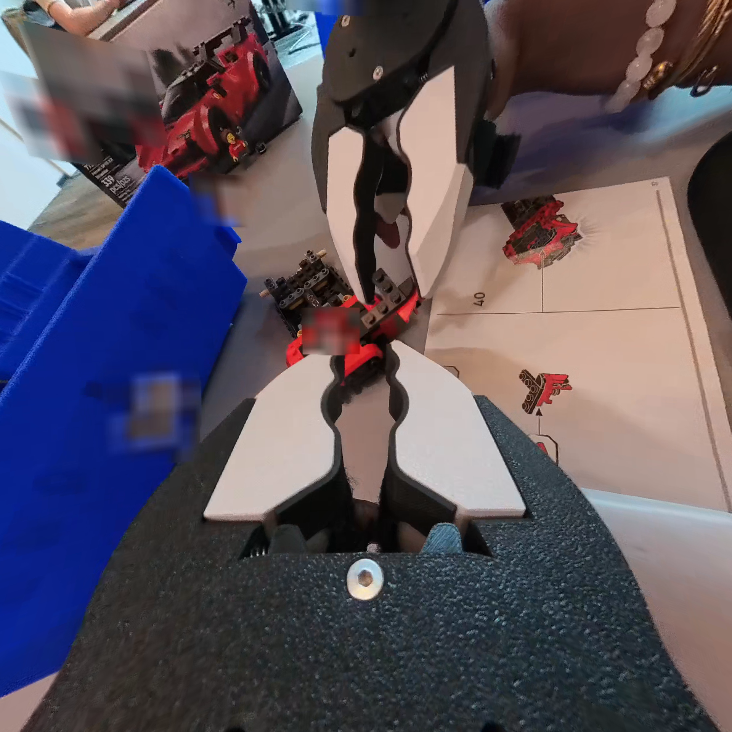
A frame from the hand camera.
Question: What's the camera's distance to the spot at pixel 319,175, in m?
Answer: 0.170 m

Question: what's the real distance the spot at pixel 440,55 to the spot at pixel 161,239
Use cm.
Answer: 17.8 cm

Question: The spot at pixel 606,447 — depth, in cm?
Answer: 13.2 cm

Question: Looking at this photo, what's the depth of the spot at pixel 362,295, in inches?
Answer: 6.3 in

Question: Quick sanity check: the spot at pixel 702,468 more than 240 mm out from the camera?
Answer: nope

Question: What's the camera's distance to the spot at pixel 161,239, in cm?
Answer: 19.1 cm

